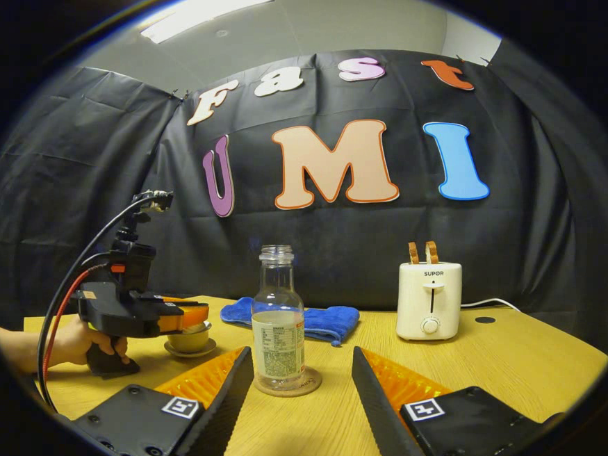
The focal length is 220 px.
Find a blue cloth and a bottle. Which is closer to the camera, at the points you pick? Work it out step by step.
Blue cloth: pixel (329, 323), depth ≈ 48.6 cm
Bottle: pixel (276, 309), depth ≈ 26.3 cm
Compare the depths: 26.3 < 48.6
Closer to the camera: bottle
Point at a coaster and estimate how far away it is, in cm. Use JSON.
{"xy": [313, 377], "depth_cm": 30.3}
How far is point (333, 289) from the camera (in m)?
0.72
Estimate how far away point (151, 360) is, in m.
0.29
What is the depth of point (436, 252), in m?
0.47
